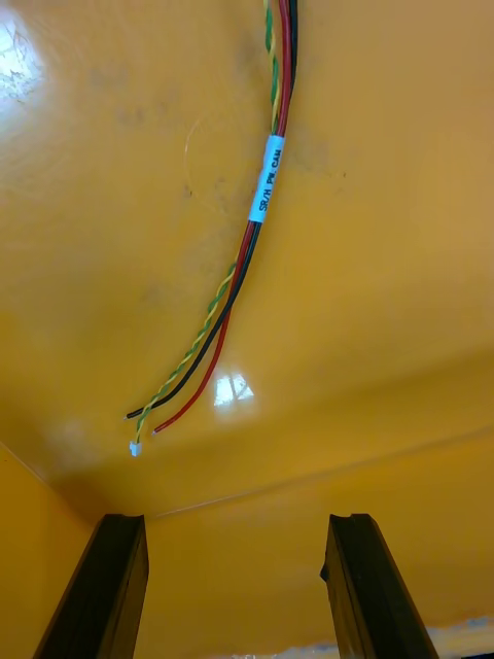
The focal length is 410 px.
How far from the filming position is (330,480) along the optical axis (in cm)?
17.7

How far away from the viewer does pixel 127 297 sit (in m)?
0.14

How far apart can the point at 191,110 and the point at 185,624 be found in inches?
7.33

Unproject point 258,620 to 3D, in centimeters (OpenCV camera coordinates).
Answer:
(0.8, 11.1, 15.3)

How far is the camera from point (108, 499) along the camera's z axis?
199 millimetres

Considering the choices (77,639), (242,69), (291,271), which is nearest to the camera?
(77,639)

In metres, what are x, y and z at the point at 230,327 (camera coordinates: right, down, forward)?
(-0.003, 0.000, 0.143)

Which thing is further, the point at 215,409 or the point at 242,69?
the point at 215,409

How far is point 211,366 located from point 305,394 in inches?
1.50

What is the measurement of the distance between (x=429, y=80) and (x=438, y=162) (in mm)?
21

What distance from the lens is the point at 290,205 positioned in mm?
120

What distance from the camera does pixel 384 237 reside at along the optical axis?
0.12 m

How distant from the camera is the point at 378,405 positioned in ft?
0.52

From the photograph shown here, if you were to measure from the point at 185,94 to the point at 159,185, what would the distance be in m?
0.03

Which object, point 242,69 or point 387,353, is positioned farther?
point 387,353

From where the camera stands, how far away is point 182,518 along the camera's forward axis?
197 mm

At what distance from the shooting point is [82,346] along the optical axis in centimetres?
15.1

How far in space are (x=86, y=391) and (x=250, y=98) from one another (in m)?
0.12

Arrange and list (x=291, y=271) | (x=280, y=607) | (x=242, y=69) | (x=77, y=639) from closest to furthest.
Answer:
(x=77, y=639) < (x=242, y=69) < (x=291, y=271) < (x=280, y=607)

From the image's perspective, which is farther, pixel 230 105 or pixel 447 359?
pixel 447 359

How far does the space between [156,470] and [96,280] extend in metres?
0.10

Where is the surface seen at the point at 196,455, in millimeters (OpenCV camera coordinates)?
(-19, 56, 179)

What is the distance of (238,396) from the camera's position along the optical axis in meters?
0.16
